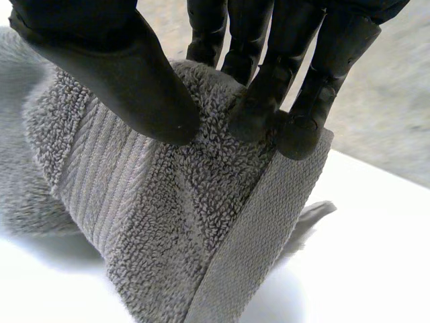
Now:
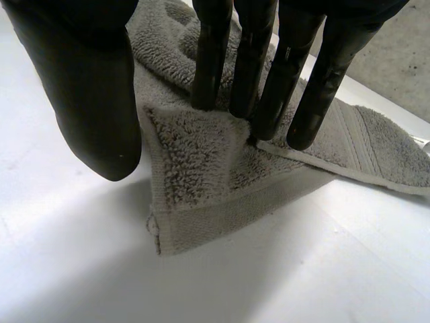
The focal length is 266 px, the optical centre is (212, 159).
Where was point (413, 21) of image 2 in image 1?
[302, 71]
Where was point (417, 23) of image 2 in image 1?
[305, 72]
